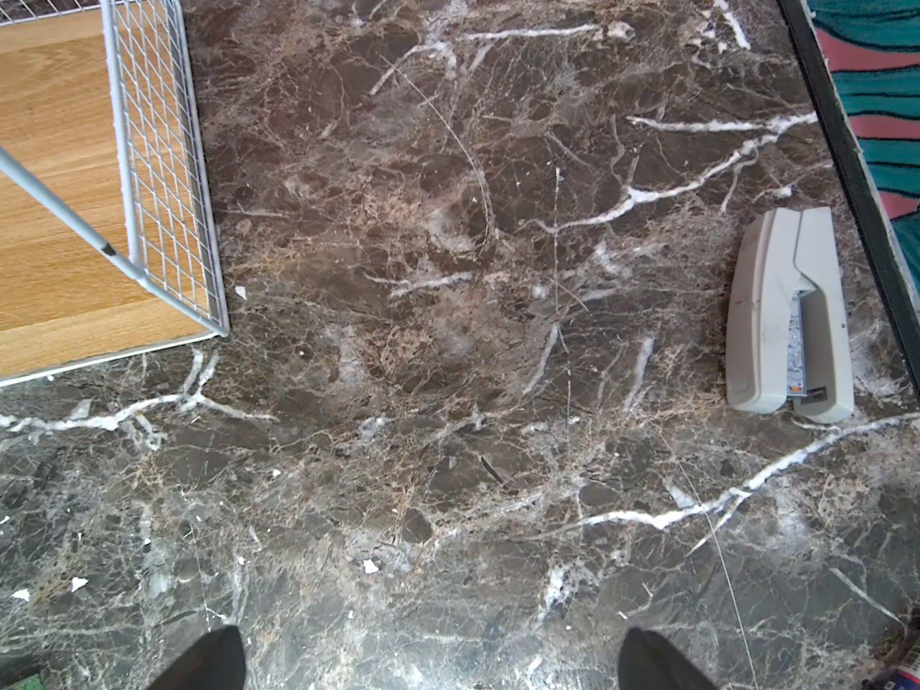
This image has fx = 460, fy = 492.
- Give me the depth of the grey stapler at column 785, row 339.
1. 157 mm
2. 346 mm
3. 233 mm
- 3
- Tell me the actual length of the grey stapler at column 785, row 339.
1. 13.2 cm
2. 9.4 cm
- 2
